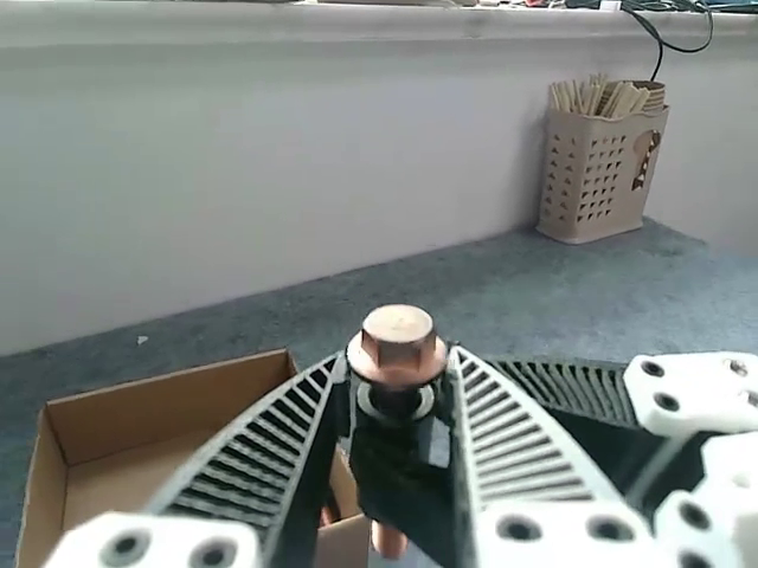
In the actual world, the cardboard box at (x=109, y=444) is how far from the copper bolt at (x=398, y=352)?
About 12 inches.
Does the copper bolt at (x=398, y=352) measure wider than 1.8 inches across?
No.
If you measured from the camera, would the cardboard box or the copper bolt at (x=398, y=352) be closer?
The copper bolt.
